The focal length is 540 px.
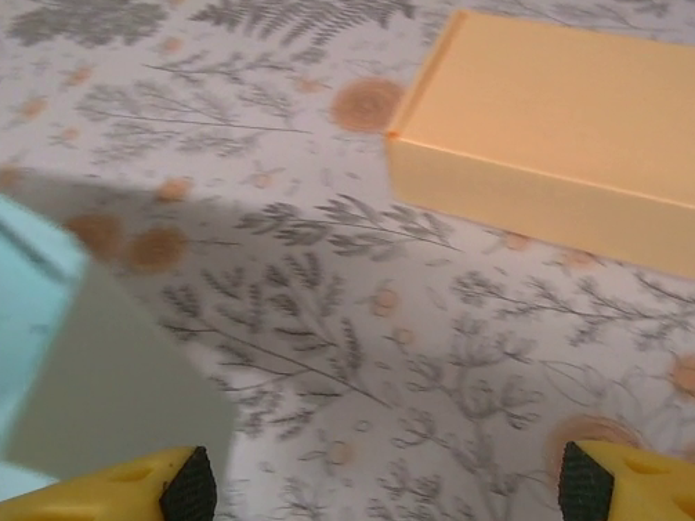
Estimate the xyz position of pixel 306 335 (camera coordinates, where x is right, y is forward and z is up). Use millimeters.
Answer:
(-18, 237, -32)

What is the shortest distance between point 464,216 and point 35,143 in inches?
10.19

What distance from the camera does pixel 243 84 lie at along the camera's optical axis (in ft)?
1.11

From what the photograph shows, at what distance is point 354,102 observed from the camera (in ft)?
1.03

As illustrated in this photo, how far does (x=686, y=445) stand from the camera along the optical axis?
18.9 centimetres

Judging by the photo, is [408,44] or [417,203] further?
[408,44]

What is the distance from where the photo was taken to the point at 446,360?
221mm

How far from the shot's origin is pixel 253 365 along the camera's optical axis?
0.23 m

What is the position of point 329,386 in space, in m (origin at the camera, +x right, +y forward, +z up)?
(-0.007, 0.222, -0.052)

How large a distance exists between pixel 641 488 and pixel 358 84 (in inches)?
11.39

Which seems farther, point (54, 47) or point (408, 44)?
point (54, 47)

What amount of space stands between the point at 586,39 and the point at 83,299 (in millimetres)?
251

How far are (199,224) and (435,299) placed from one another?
0.13m

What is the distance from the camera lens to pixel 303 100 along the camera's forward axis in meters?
0.32

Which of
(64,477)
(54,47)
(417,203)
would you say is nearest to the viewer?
(64,477)

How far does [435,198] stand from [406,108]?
0.143 feet

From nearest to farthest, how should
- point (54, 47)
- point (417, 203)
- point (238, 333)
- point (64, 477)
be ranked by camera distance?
1. point (64, 477)
2. point (238, 333)
3. point (417, 203)
4. point (54, 47)

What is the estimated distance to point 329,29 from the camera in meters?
0.36

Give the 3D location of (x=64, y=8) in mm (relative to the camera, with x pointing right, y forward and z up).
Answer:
(-211, 413, 187)

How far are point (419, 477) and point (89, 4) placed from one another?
1.343 feet

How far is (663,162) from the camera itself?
0.683ft

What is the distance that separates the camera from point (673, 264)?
221mm

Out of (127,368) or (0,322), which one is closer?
(127,368)
